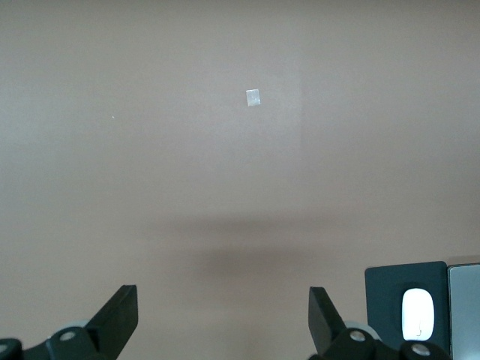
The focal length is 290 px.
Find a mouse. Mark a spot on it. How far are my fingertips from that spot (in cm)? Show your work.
Where the fingertips would meet: at (224, 293), depth ≈ 16.4 cm
Mouse: at (417, 303), depth ≈ 56.5 cm
Forward = object depth - fingertip depth = 56.5 - 16.4 = 40.1 cm
Right of the fingertips ≈ 35.4 cm
Down from the fingertips ≈ 17.4 cm
Total distance = sqrt(forward^2 + right^2 + down^2) = sqrt(40.1^2 + 35.4^2 + 17.4^2) = 56.2 cm
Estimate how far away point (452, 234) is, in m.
0.571
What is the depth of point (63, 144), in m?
0.584
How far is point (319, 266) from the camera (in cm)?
58.9
